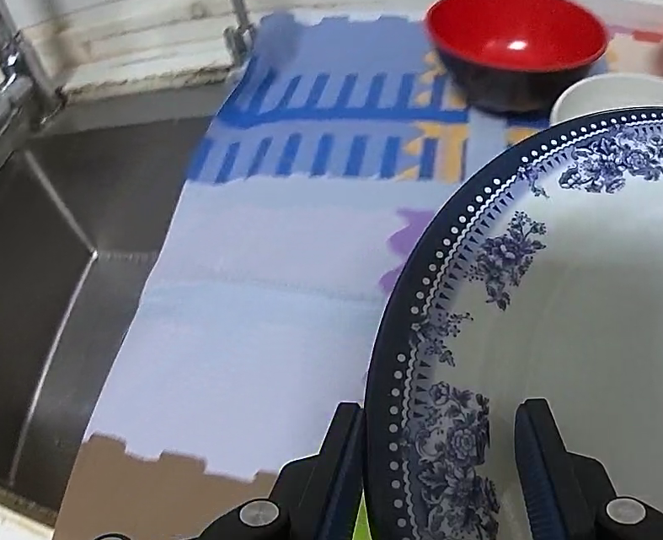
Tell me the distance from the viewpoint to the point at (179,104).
0.427 m from the camera.

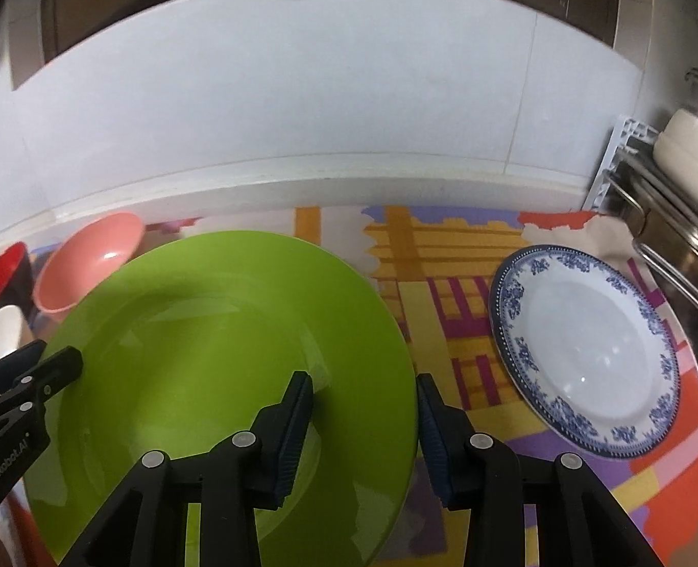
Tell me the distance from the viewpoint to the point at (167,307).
0.166 m from the camera.

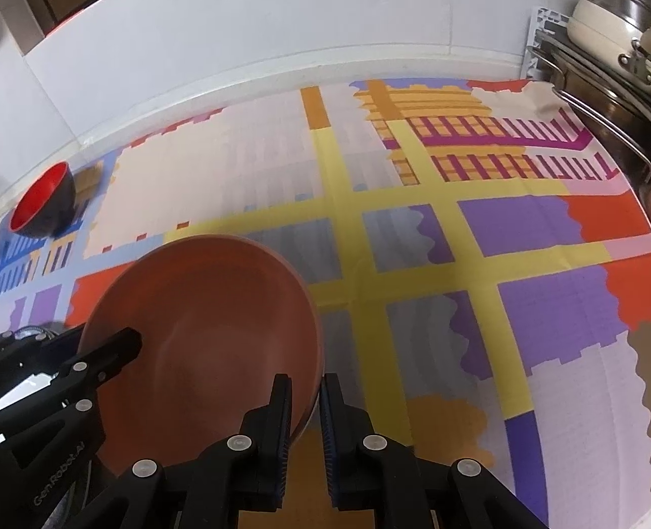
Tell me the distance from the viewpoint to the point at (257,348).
0.162 m from the camera.

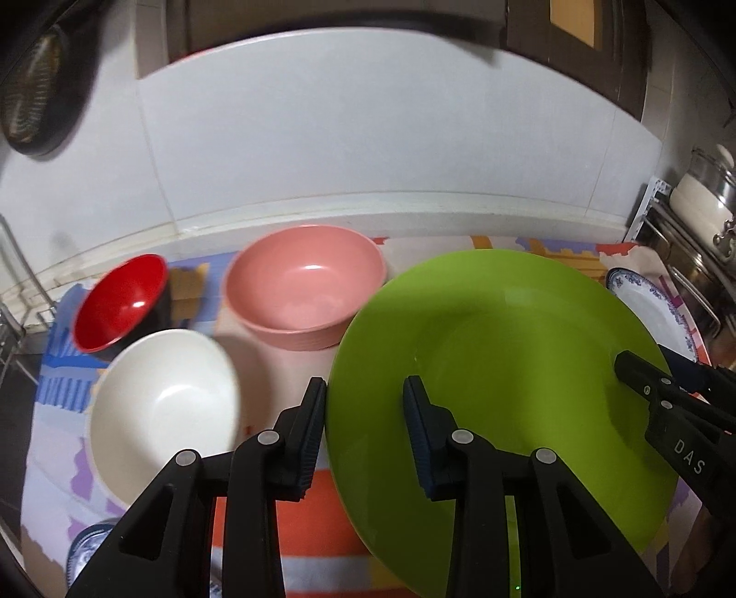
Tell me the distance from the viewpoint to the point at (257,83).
0.177 m from the camera.

